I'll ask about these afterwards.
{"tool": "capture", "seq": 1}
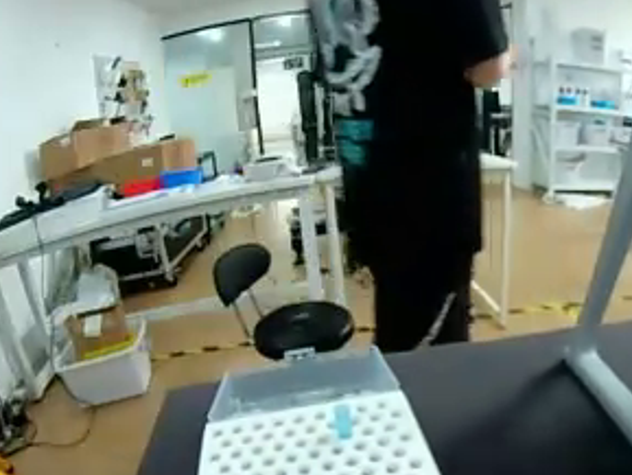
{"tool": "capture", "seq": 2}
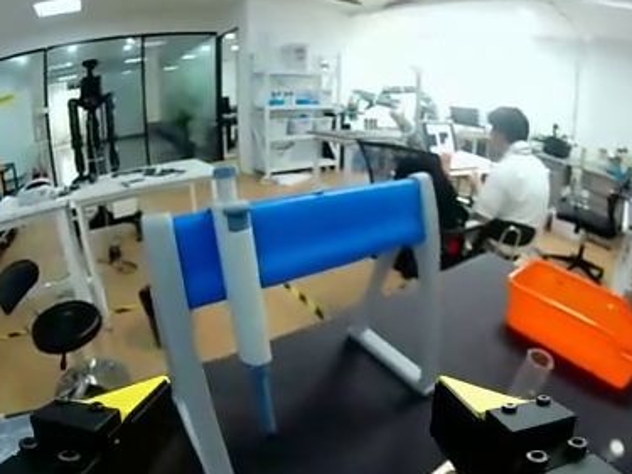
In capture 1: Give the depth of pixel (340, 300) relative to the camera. 2.0m
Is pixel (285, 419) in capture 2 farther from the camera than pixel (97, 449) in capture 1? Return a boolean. false
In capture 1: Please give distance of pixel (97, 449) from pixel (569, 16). 5.3m
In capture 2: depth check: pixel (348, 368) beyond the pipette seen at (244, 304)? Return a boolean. true
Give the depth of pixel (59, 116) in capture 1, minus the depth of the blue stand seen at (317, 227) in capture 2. 2.7m
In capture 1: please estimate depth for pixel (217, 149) 5.8m
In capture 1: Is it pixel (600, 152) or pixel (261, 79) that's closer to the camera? pixel (600, 152)
